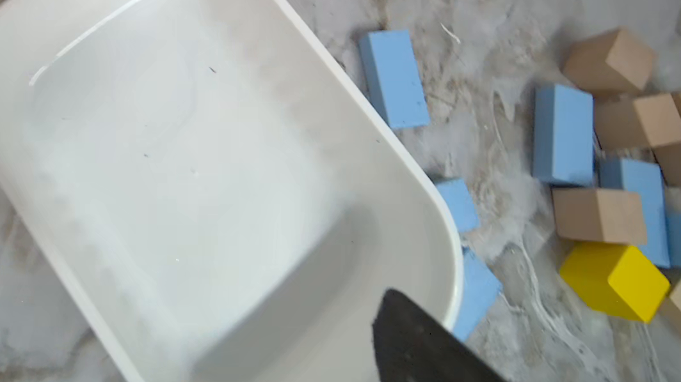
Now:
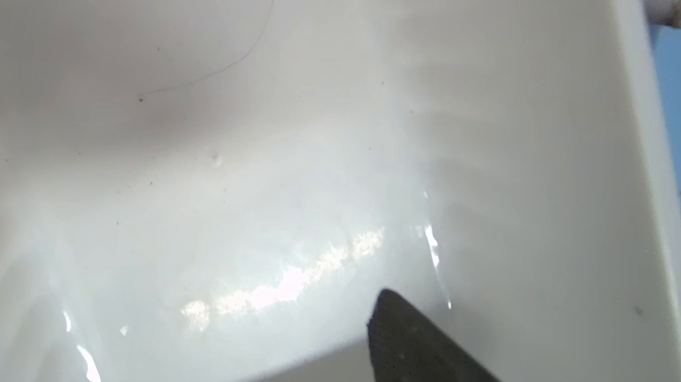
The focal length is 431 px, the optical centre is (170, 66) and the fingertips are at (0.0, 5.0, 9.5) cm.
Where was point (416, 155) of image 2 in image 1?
[294, 131]
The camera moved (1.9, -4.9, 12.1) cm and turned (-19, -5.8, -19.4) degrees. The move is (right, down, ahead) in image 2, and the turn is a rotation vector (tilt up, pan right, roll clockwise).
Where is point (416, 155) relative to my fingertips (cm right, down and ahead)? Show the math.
In image 1: (294, 131)
Lens distortion: small
With the camera's turn undone = (294, 131) rotated by (19, 5.8, 19.4) degrees = (335, 35)
Shift in y = 35 - 155 = -120 px
Pixels from centre = 35 - 66 = -31 px
Depth = (focal length * move down - pixels from centre * move ahead) / shift = (431 * (-4.9) - (-31) * 12.1) / (-120) = (-2111.9 - (-375.1)) / (-120) = -1736.8 / (-120) = 14.5 cm
Right of the camera ≈ 8.3 cm
Down from the camera ≈ 2.8 cm
From the fingertips = (right, down, depth) - fingertips = (8.3, 2.8, 14.5) - (0.0, 5.0, 9.5) = (8.3, -2.2, 5.0) cm
Between the fingers? no
